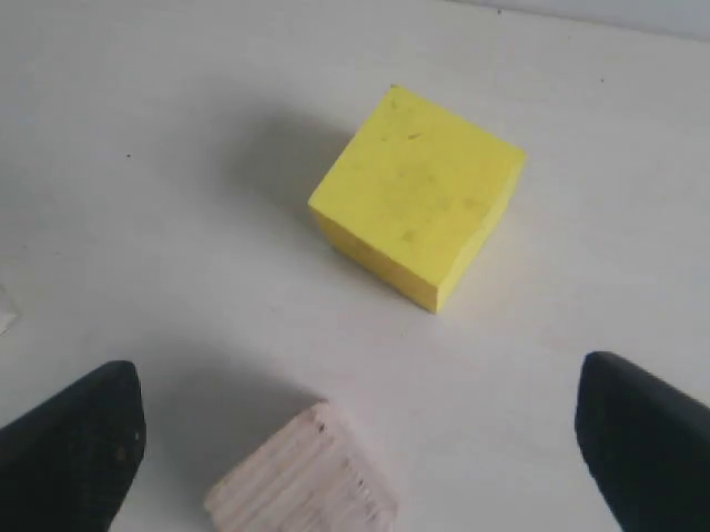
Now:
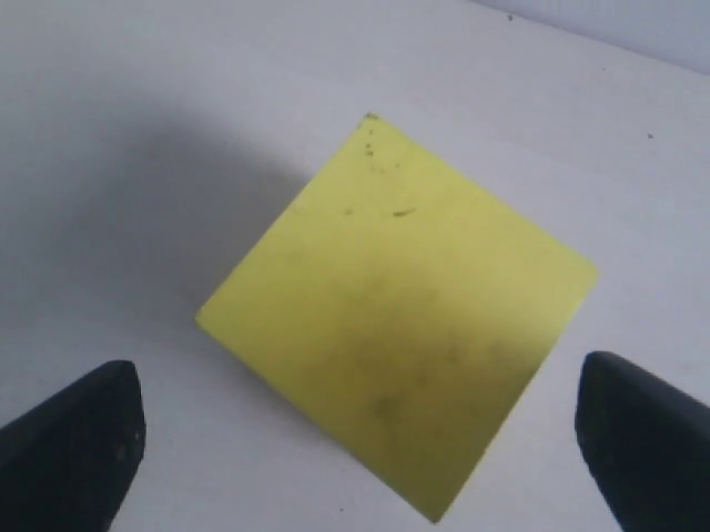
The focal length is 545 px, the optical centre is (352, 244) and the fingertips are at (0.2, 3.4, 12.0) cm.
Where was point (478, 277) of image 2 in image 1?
[457, 165]
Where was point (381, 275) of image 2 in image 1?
[403, 170]
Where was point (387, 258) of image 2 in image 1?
[406, 161]
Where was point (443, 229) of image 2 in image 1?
[437, 143]
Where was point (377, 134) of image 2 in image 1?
[398, 95]
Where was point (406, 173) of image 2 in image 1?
[415, 114]
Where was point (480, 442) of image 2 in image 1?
[458, 245]
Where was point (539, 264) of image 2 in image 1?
[492, 154]
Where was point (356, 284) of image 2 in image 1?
[390, 176]
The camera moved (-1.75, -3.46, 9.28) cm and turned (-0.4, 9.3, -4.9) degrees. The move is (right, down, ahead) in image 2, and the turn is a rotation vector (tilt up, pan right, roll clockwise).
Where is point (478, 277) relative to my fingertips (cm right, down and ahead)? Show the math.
In image 1: (457, 165)
Lens distortion: small
Without the rotation = (457, 165) rotated by (0.4, -9.3, 4.9) degrees = (374, 168)
Shift in y = 168 − 277 = -109 px
Pixels from centre = 168 − 244 = -76 px
Depth = (focal length × move down − pixels from centre × move ahead) ÷ shift = (545 × (-3.46) − (-76) × 9.28) ÷ (-109) = (-1885.7 − (-705.28)) ÷ (-109) = -1180.42 ÷ (-109) = 10.8 cm
Right of the camera = (x − centre x) × depth ÷ focal length = (478 − 352) × 10.8 ÷ 545 = 2.5 cm
Down from the camera = (y − centre y) × depth ÷ focal length = (277 − 244) × 10.8 ÷ 545 = 0.7 cm
From the fingertips = (right, down, depth) − fingertips = (2.5, 0.7, 10.8) − (0.2, 3.4, 12.0) = (2.3, -2.7, -1.2) cm
Between the fingers? no
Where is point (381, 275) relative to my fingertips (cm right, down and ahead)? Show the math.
In image 1: (403, 170)
Lens distortion: small
Without the rotation = (403, 170) rotated by (0.4, -9.3, 4.9) degrees = (321, 167)
Shift in y = 167 − 275 = -108 px
Pixels from centre = 167 − 244 = -77 px
Depth = (focal length × move down − pixels from centre × move ahead) ÷ shift = (545 × (-3.46) − (-77) × 9.28) ÷ (-108) = (-1885.7 − (-714.56)) ÷ (-108) = -1171.14 ÷ (-108) = 10.8 cm
Right of the camera = (x − centre x) × depth ÷ focal length = (381 − 352) × 10.8 ÷ 545 = 0.6 cm
Down from the camera = (y − centre y) × depth ÷ focal length = (275 − 244) × 10.8 ÷ 545 = 0.6 cm
From the fingertips = (right, down, depth) − fingertips = (0.6, 0.6, 10.8) − (0.2, 3.4, 12.0) = (0.4, -2.8, -1.2) cm
Between the fingers? no
